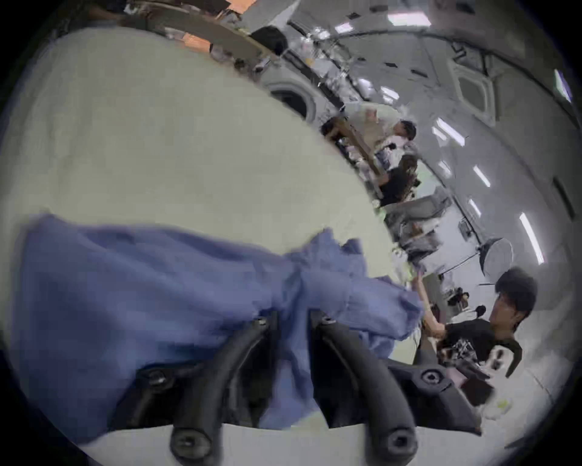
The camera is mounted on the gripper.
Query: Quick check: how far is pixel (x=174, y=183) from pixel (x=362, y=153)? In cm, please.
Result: 152.6 centimetres
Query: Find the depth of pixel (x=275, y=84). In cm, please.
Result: 84.1 centimetres
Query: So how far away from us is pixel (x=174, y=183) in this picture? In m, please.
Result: 0.118 metres
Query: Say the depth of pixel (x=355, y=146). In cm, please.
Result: 126.0 centimetres
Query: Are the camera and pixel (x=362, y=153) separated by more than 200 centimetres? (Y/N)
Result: N
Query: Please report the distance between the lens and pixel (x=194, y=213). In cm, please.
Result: 12.2 centimetres
